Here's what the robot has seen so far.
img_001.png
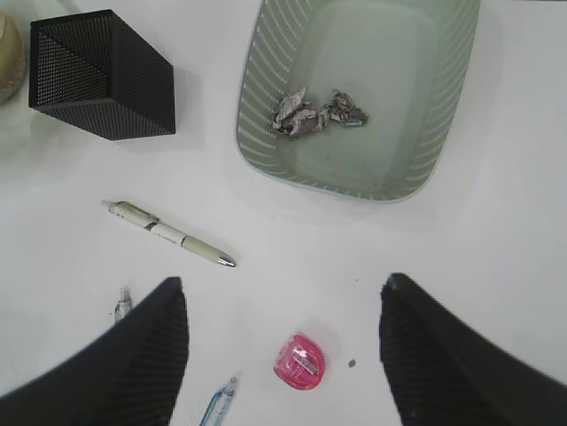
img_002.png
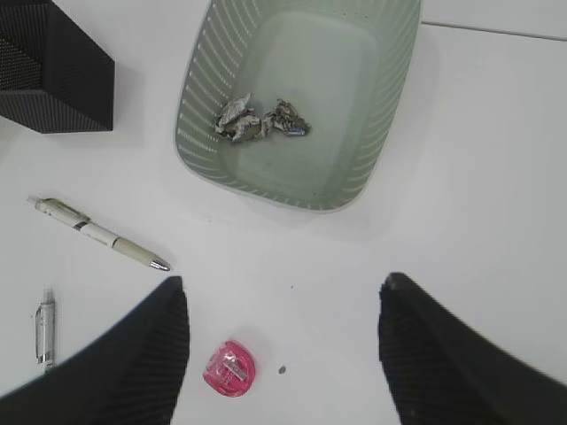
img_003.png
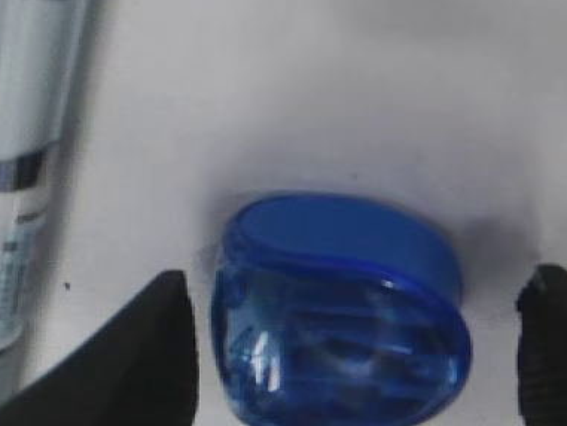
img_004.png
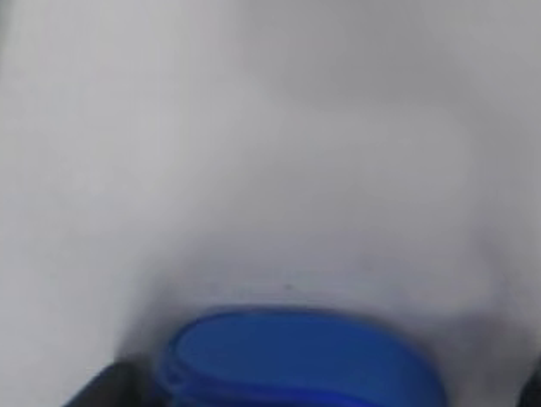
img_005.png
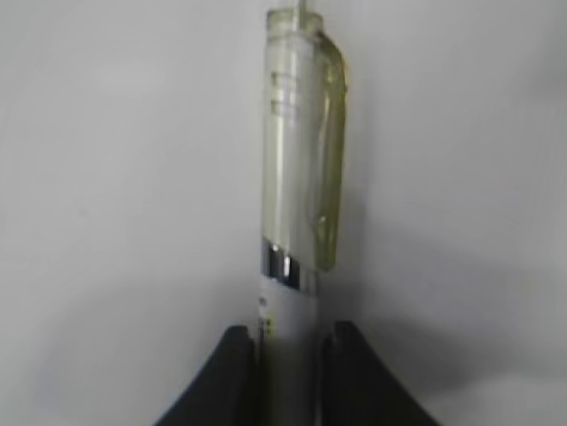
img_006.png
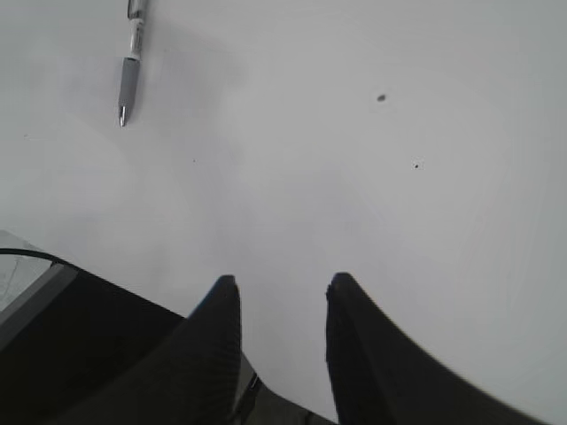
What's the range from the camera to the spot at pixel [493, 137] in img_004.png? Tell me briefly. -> About 100 mm from the camera.
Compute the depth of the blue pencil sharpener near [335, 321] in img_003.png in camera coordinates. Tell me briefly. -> Around 111 mm.
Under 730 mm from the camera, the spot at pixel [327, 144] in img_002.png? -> Yes
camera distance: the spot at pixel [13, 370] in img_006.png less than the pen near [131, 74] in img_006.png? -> No
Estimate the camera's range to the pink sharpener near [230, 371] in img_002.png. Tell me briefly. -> 366 mm, roughly.
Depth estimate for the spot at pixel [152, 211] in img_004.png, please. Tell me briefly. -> Around 109 mm.
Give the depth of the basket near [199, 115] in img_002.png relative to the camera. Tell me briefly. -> Close to 360 mm.
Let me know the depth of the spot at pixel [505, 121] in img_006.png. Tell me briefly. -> Close to 355 mm.
